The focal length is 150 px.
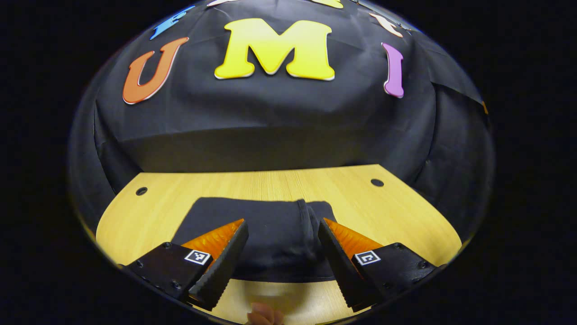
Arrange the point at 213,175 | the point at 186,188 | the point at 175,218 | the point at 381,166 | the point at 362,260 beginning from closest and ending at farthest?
1. the point at 362,260
2. the point at 175,218
3. the point at 186,188
4. the point at 213,175
5. the point at 381,166

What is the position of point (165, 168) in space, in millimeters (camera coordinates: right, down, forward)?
(-497, 15, 435)

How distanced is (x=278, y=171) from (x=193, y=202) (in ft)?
1.11

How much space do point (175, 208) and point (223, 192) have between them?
0.602ft

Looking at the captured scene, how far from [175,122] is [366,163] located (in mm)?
793

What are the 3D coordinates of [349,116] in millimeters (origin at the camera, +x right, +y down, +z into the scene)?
(216, -195, 445)

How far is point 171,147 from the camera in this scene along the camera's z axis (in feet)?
1.28

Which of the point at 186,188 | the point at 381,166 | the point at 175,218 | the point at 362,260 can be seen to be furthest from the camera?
the point at 381,166

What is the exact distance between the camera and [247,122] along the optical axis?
0.40 m

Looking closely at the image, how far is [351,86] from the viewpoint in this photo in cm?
37.7

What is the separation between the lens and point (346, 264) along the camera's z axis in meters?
0.07

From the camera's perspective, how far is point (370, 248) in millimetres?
77

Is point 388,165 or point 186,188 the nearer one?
point 186,188

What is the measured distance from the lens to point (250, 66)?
30.0 cm

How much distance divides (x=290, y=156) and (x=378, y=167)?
44.7 centimetres

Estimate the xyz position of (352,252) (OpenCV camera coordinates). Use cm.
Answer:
(4.7, 7.1, 7.8)

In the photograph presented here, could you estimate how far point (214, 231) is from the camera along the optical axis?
111mm

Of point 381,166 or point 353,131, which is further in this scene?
point 381,166

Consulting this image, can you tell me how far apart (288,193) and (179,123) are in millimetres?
445

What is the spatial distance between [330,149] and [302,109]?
0.21 meters

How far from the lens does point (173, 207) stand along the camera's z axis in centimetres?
33.2

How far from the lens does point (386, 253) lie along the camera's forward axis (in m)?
0.06

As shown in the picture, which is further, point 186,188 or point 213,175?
point 213,175
